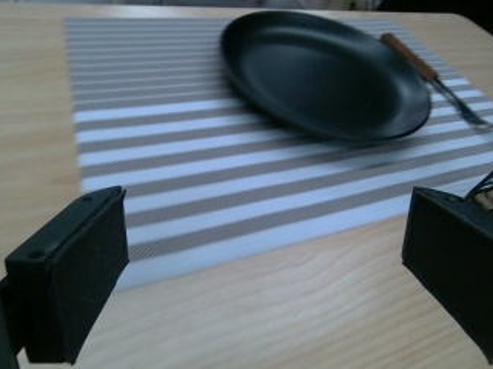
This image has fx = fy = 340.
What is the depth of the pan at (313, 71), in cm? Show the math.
Actual size ≈ 21.5 cm
Opposite edges: (220, 38), (428, 116)
Size in pixels = √((428 - 220)² + (116 - 38)²) = 222 px
Depth = focal length × actual size / size in pixels = 340 × 21.5 / 222 = 32.9 cm
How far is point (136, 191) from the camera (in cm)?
23.1
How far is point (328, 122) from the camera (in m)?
0.31
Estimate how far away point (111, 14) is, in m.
0.37
